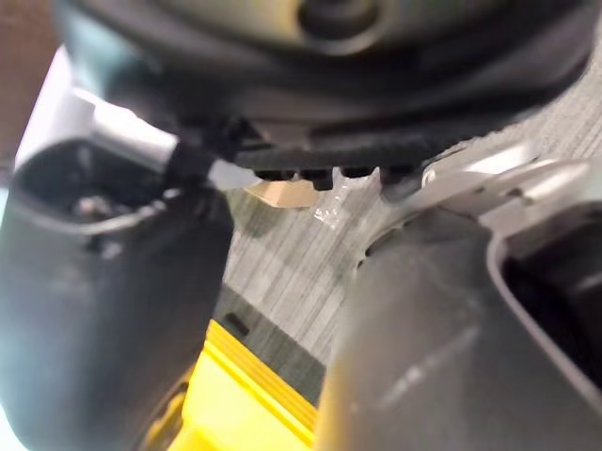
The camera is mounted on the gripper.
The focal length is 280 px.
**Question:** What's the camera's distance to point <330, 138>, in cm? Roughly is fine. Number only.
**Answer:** 6

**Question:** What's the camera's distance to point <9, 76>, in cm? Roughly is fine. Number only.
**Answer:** 14

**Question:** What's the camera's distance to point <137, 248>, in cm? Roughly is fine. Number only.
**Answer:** 4

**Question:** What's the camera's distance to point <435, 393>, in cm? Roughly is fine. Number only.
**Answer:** 5

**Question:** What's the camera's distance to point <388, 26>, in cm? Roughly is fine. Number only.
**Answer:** 4

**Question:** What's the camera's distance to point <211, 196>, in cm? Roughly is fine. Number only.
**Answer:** 5

